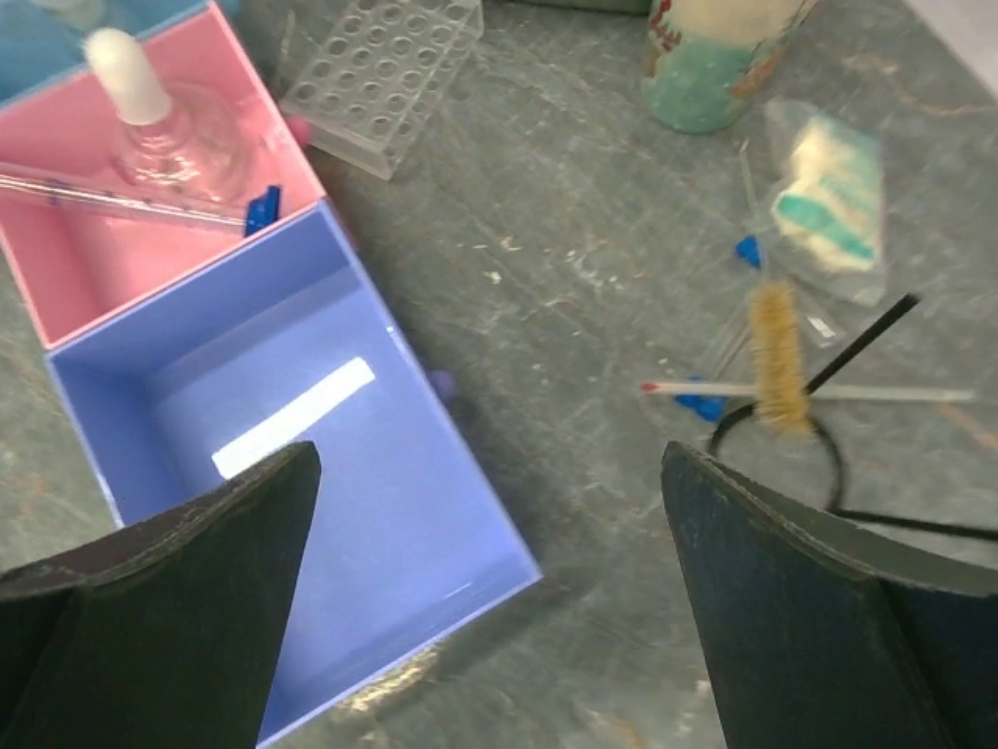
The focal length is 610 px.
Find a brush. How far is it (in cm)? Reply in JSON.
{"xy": [782, 406], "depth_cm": 33.1}
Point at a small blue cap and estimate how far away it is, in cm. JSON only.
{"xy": [265, 209], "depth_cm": 35.5}
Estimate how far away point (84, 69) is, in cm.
35.1
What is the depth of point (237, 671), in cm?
10.4
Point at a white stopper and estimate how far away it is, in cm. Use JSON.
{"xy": [119, 63], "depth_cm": 30.6}
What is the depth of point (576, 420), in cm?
36.9
